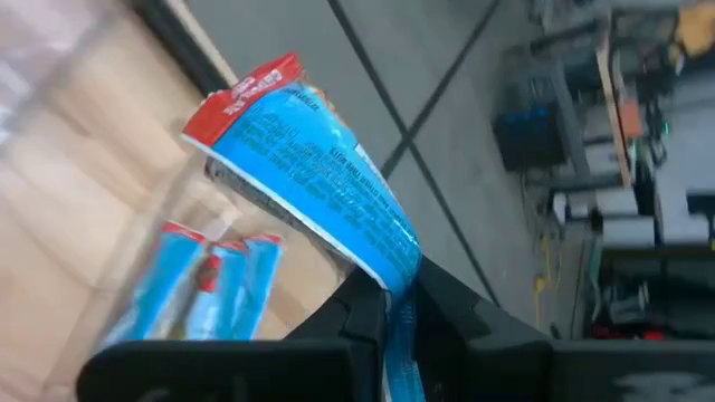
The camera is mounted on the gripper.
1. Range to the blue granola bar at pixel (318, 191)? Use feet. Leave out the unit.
0.3
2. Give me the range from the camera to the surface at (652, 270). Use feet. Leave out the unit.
12.6
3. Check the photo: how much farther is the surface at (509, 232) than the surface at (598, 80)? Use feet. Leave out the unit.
1.4
